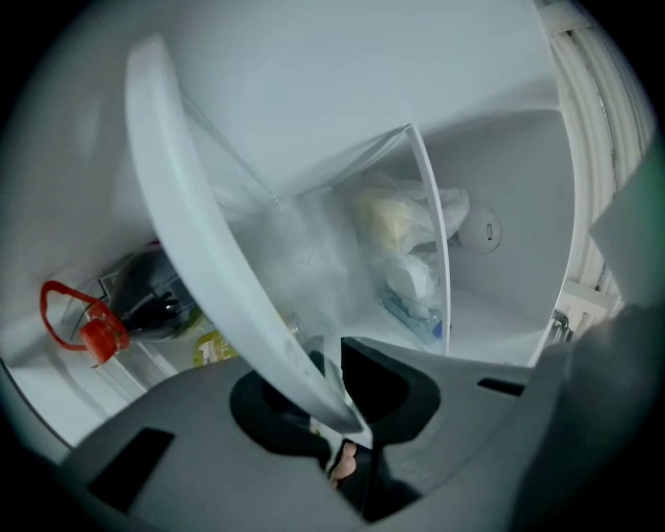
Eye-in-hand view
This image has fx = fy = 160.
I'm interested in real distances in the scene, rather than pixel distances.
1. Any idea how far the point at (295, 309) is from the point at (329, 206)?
30.7 centimetres
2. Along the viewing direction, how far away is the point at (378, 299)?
50.5 centimetres
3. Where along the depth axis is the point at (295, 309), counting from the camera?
44.2 centimetres
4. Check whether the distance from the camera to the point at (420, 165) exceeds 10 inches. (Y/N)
N
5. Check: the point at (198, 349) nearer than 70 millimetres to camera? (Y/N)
N
